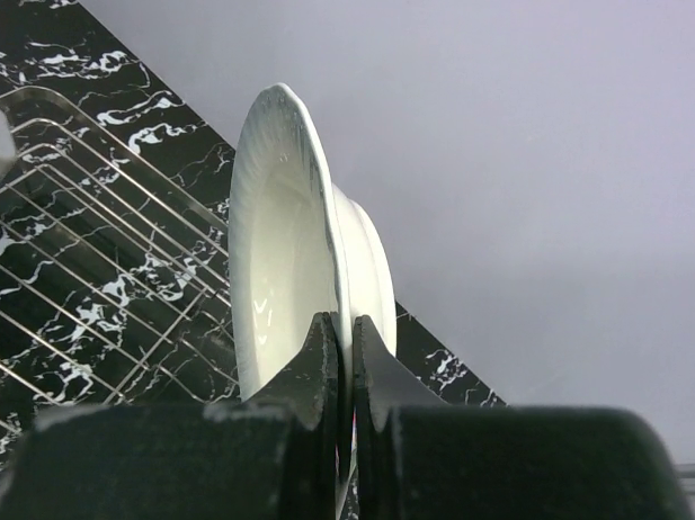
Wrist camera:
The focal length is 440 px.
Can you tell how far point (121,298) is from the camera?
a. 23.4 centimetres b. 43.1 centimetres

b.

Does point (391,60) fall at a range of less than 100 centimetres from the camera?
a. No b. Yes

b.

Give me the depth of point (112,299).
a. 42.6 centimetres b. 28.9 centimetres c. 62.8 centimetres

a.

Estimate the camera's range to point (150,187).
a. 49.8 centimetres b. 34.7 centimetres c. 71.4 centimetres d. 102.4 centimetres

a.

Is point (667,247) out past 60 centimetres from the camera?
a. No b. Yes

a.

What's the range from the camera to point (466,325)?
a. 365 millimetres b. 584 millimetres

b.

